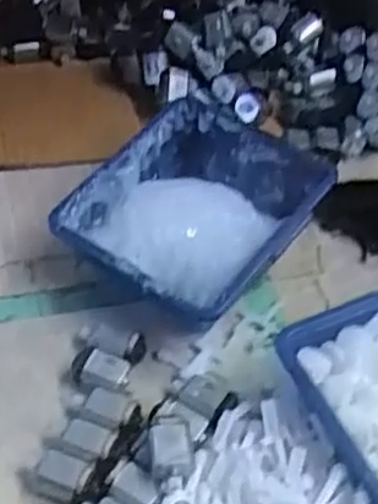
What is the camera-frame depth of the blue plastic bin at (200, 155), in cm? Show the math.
Opposite edges: (264, 131), (146, 298)
True size across the view ≈ 11.2 cm
Apparent size = √((264 - 146)² + (298 - 131)²) = 204 px
Focal length ≈ 790 px
Distance from the camera = focal length × true size / apparent size = 790 × 11.2 / 204 = 43.4 cm
